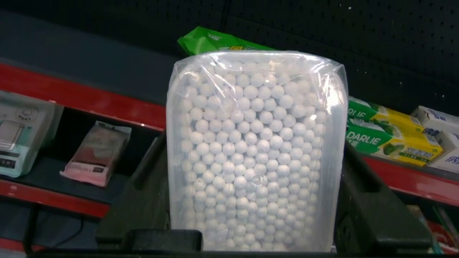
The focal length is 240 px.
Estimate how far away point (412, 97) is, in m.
0.619
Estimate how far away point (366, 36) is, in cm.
53.8
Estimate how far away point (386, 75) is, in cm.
59.1
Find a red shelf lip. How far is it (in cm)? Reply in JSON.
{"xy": [407, 180], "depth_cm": 40.7}
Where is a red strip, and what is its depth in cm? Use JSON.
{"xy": [96, 101], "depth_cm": 35.2}
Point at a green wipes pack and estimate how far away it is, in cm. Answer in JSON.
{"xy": [204, 40], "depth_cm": 29.8}
